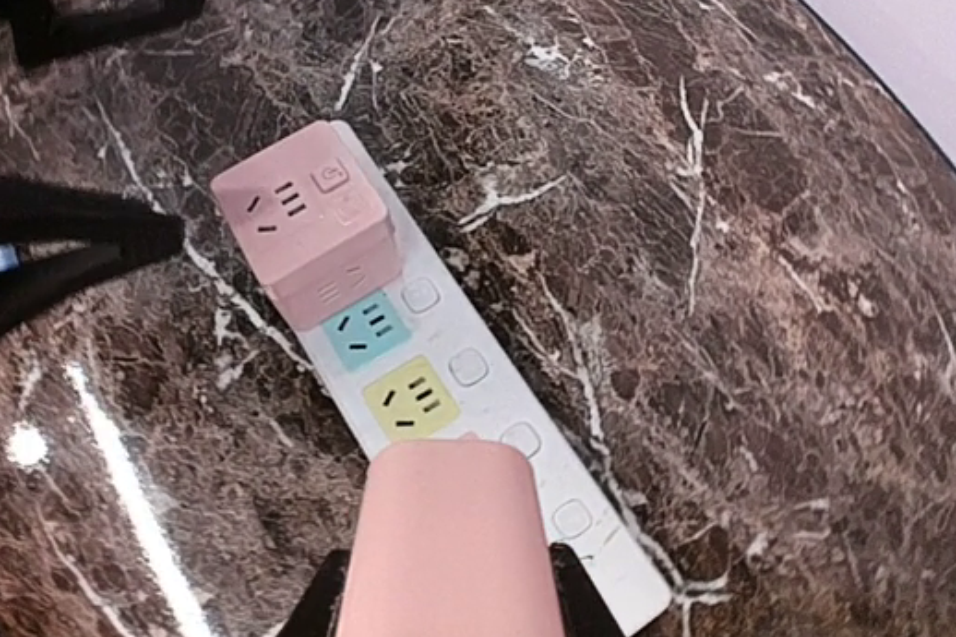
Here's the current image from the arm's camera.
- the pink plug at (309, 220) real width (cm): 5.7
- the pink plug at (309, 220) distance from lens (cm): 24.7
